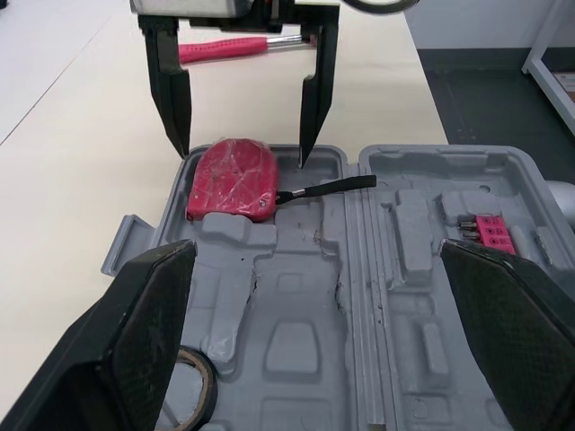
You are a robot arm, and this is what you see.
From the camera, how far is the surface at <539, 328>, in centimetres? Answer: 6.3
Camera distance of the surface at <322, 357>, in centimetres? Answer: 18.2
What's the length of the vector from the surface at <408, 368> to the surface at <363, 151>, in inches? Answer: 5.9
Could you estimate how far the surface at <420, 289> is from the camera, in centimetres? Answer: 19.7
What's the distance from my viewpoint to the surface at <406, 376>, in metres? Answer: 0.170
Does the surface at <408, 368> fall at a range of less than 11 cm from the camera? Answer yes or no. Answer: no
